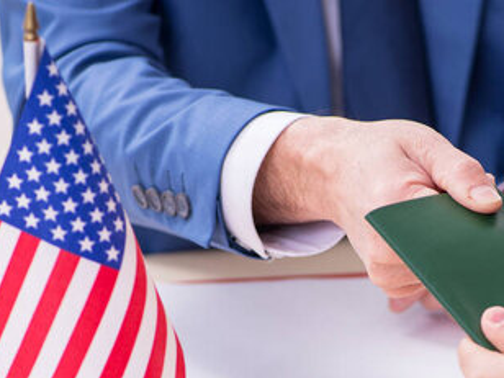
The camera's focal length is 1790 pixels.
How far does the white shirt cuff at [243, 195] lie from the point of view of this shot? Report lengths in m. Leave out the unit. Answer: 1.36
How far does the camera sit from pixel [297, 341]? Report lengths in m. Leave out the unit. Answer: 1.35
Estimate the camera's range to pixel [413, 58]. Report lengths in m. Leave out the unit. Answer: 1.65
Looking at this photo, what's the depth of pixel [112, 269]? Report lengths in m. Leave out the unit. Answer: 1.06
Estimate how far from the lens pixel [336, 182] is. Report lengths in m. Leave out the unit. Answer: 1.29
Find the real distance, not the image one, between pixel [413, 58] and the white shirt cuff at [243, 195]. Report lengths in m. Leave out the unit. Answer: 0.36
